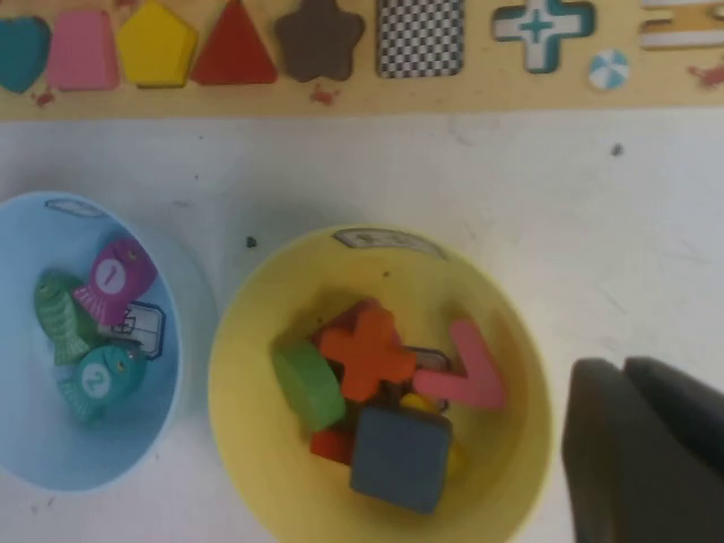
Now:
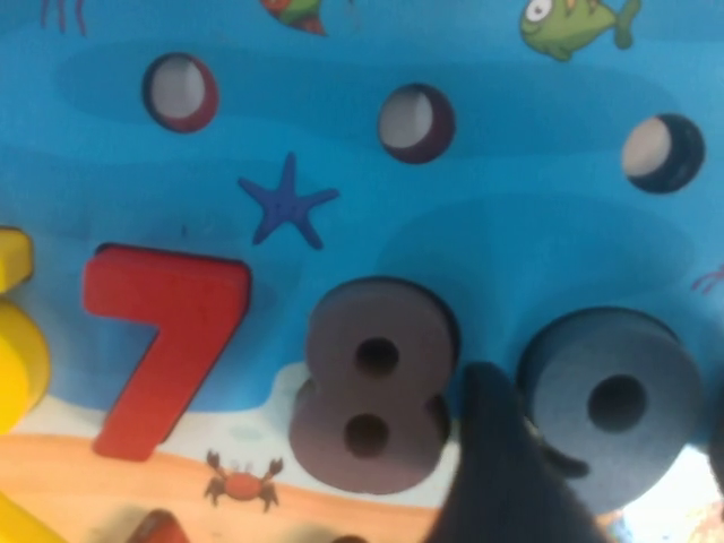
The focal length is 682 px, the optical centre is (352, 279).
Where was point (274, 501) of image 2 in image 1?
out of view
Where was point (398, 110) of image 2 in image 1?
out of view
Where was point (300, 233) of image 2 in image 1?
out of view
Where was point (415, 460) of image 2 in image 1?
out of view
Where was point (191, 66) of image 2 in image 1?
out of view
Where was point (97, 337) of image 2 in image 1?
out of view
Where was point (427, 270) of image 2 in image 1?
out of view
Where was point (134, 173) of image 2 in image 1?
out of view
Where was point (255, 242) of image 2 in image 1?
out of view
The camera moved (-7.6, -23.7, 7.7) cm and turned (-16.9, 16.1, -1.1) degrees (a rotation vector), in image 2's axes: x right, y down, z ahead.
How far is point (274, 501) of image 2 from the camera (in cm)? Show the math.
Match in image 1: out of view, so can't triangulate
Depth ≈ 13.4 cm
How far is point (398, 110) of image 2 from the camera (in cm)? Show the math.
Match in image 1: out of view, so can't triangulate
Depth ≈ 11.1 cm
